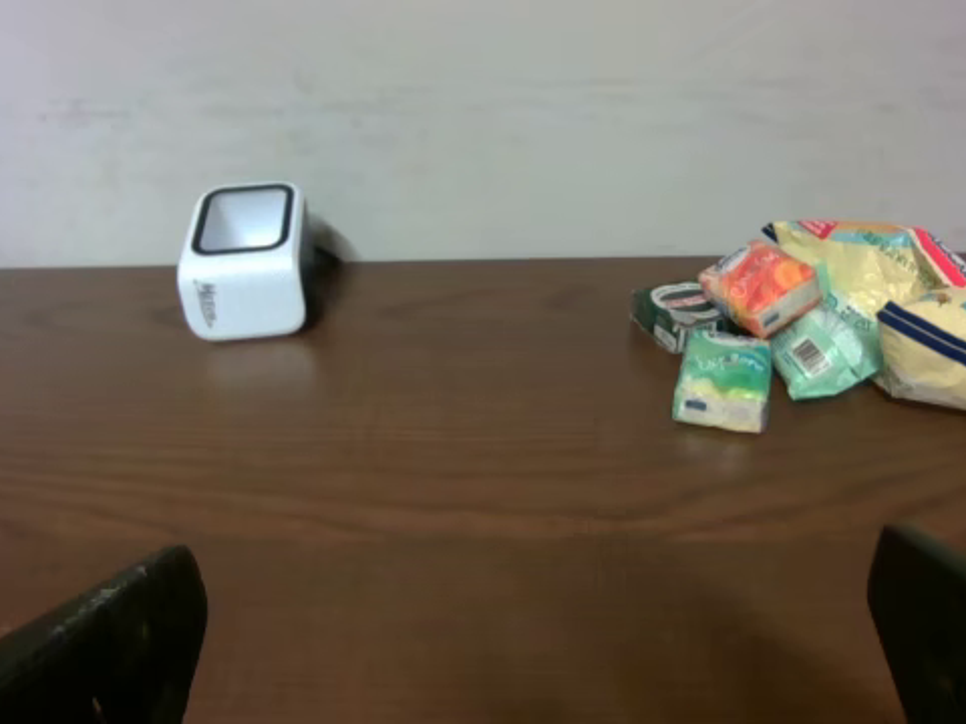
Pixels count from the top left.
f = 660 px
how far is the teal packet at (723,381) in front of gripper along the direction its pointing
In cm, please.
27 centimeters

Is the fingertip distance to the yellow snack bag at (964,358) shorter than 20 centimeters?
nope

How far should the hand move laterally to line up with the teal packet at (723,381)? In cm, please.
right by 12 centimeters

